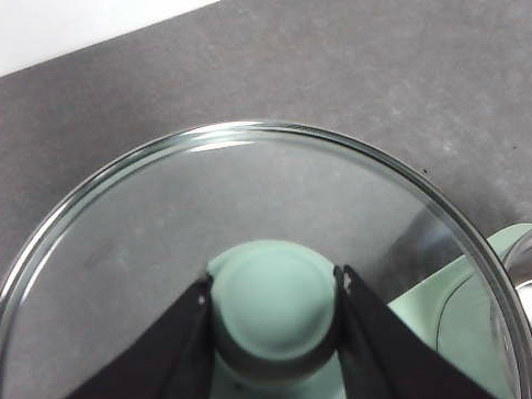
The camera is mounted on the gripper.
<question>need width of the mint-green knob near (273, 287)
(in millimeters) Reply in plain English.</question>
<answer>The span of the mint-green knob near (273, 287) from edge to edge is 26 mm.</answer>
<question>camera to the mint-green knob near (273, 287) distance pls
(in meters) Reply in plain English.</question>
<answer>The mint-green knob near (273, 287) lies at roughly 0.108 m from the camera.</answer>
